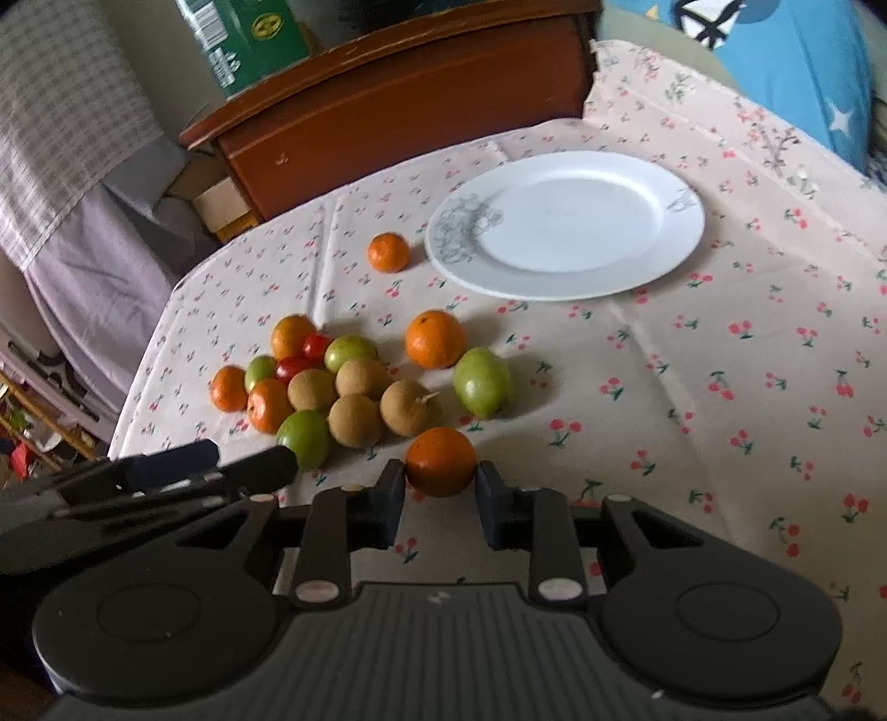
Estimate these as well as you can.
gripper opening for the lone small orange (inches)	1.3
Distance (the lone small orange at (387, 253), the empty white plate at (565, 221)) (inches)	5.1
the lone small orange z-depth (inches)	11.3
estimated depth of the empty white plate (inches)	10.8
